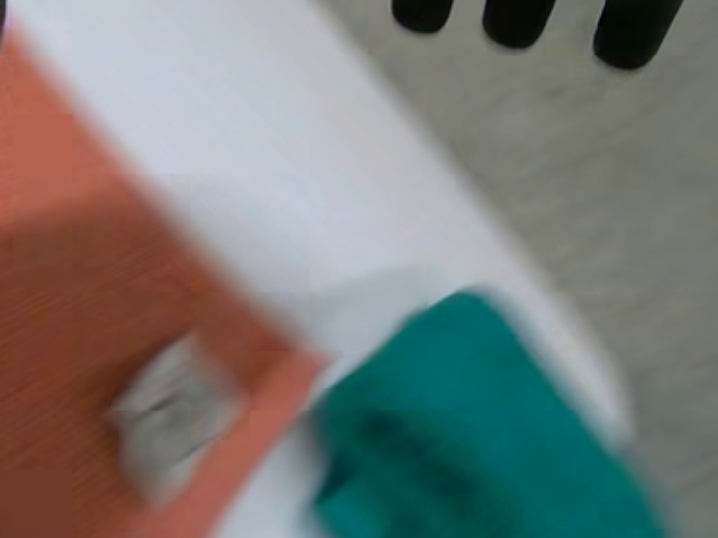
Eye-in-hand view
Is the separation between the surface at (128, 19) and the camera under 30 inches? (yes/no) Yes.
In terms of distance to the camera, which is greater: the surface at (598, 204) or the surface at (28, 113)? The surface at (598, 204) is further away.
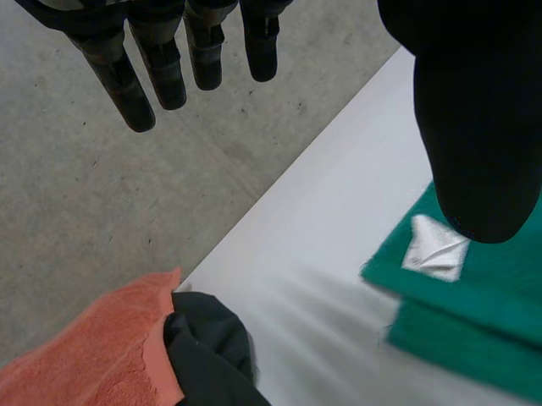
Is the separation between the surface at (279, 166) and the camera under 48 inches? (yes/no) Yes.
In terms of distance to the camera, which is greater: the dark cloth near (207, 347) or the orange towel near (93, 347)? The orange towel is further away.
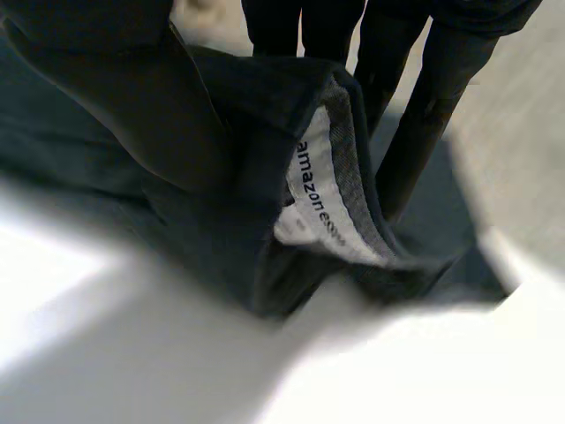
Is the separation between the surface at (512, 94) and the camera under 11 inches? (yes/no) No.
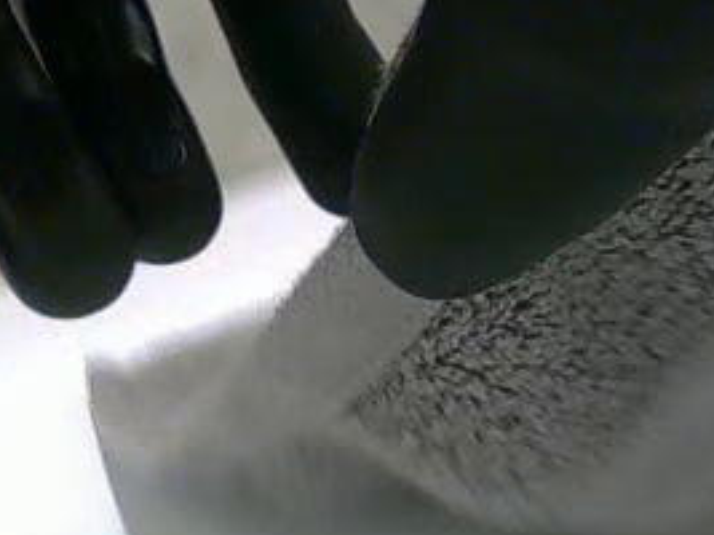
Is the separation between the surface at (223, 135) and the camera under 20 inches? (yes/no) No.
